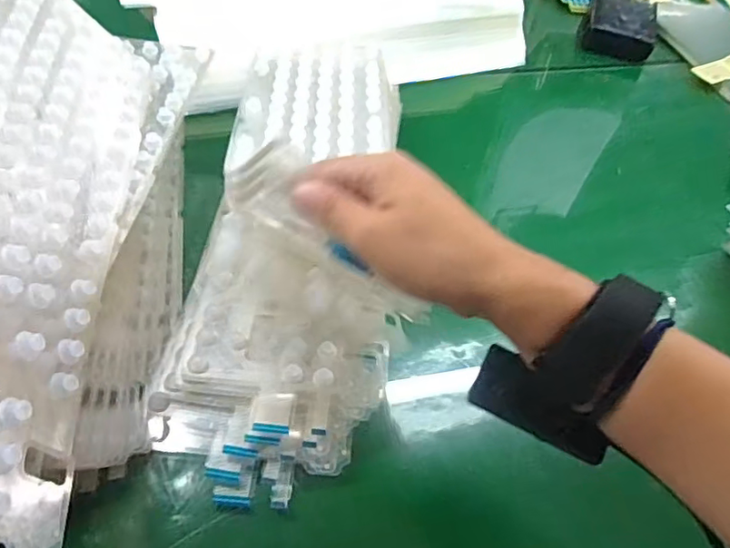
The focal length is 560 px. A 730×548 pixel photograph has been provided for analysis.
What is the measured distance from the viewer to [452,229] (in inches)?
9.65

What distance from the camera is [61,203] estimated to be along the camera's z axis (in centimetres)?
30.2

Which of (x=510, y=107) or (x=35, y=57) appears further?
(x=510, y=107)

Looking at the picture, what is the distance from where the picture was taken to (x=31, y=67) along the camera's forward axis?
0.322 m

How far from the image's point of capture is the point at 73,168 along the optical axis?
12.65 inches

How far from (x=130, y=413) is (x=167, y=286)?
108 millimetres

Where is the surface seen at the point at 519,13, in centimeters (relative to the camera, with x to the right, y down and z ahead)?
(17.0, -28.7, 61.8)

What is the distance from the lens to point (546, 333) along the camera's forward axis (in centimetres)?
23.7

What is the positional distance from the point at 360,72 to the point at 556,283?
0.345 meters

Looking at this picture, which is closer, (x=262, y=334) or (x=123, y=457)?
(x=123, y=457)

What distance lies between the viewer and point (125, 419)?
0.313 m

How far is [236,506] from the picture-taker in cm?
31.6

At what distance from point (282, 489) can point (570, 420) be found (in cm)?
16.2

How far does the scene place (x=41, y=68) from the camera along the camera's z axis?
0.329 m

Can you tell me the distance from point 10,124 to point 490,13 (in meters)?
0.502

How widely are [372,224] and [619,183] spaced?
851 mm

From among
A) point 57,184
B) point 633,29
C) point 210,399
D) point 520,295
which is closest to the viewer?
point 520,295

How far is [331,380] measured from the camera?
33.7 centimetres

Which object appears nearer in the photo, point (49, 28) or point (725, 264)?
point (49, 28)

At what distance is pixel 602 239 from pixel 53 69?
38.84 inches

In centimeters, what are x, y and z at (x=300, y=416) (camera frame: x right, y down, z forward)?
(-3.8, 8.4, 33.1)

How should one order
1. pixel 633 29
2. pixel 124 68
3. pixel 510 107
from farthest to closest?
pixel 510 107 > pixel 633 29 > pixel 124 68

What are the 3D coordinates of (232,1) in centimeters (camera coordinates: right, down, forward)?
(-13.1, -27.1, 55.8)
